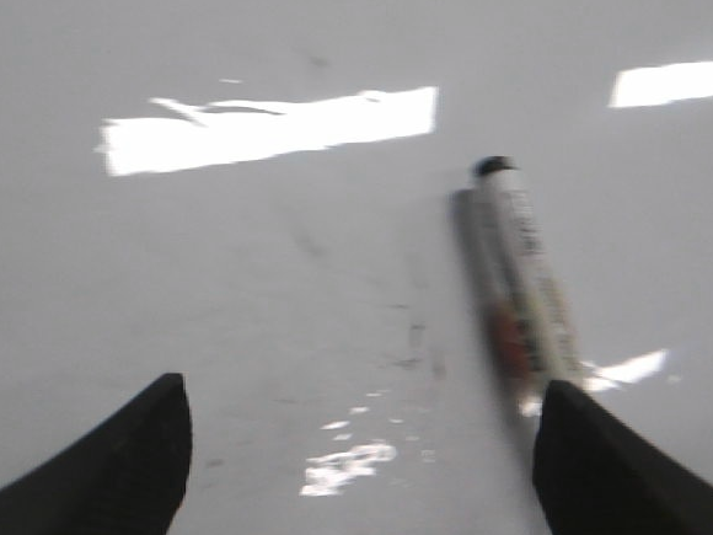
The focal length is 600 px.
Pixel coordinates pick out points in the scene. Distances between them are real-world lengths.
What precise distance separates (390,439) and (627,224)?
0.143m

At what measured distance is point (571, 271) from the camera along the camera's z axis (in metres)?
0.247

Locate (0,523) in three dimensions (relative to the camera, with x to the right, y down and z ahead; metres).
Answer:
(-0.039, 0.028, 0.069)

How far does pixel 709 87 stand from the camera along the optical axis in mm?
301

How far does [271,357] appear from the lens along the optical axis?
199 millimetres

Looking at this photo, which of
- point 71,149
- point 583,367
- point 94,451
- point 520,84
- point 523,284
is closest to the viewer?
point 94,451

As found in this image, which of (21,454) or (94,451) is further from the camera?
(21,454)

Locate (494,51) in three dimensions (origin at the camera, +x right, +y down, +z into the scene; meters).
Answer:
(0.060, -0.093, 0.258)

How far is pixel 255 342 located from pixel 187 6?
121 millimetres

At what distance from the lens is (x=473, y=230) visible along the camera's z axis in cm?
23.5

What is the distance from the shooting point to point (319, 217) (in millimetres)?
215

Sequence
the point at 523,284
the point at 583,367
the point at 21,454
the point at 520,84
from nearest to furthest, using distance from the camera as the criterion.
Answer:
the point at 21,454 → the point at 523,284 → the point at 583,367 → the point at 520,84

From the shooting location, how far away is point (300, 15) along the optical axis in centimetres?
23.0

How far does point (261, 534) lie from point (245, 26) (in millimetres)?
172

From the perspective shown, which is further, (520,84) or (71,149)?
(520,84)

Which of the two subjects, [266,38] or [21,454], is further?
[266,38]

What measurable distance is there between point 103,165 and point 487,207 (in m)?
0.134

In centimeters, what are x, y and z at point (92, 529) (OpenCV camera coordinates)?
(-3.2, 3.2, 7.7)

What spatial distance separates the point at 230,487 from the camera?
0.186 metres

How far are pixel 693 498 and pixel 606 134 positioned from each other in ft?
0.735

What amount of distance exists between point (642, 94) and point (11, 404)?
0.282 meters

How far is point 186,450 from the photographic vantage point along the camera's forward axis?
0.112 m

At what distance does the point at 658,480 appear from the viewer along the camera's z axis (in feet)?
0.265
